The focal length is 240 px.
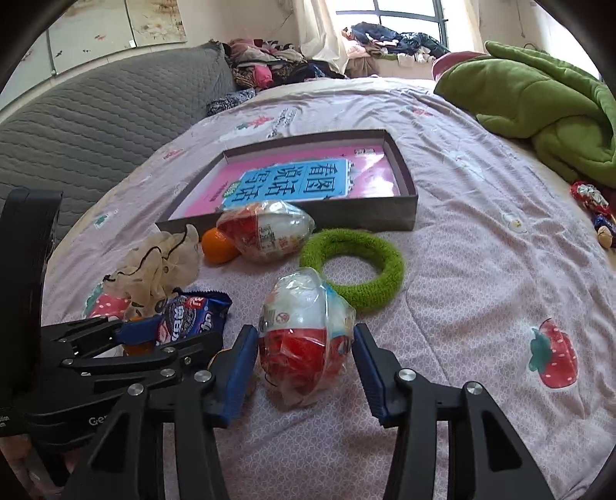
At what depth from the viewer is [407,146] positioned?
33.7 centimetres

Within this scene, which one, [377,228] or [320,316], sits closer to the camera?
[320,316]

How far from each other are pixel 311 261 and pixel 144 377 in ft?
0.427

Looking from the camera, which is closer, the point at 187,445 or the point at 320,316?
the point at 187,445

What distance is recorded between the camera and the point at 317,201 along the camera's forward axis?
0.202 metres

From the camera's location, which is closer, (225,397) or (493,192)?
(225,397)

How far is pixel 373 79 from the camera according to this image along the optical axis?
3.605 feet

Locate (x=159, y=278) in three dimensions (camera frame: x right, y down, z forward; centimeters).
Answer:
(-13.2, 0.8, 18.4)

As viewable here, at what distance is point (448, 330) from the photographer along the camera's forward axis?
13.3 centimetres

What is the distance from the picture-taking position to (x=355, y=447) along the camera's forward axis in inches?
4.02

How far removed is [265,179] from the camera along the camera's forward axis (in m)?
0.325

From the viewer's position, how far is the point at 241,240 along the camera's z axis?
18.0 cm

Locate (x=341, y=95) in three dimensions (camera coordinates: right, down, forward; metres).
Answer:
(0.127, -0.625, 0.673)

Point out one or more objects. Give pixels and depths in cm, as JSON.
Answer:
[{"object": "plastic-wrapped red-and-white toy egg", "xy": [304, 339], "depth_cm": 9.9}]

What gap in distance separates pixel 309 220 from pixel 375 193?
0.107 m

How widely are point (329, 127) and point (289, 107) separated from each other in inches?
12.21

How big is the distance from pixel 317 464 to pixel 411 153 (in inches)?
15.84

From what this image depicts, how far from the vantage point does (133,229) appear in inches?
12.89
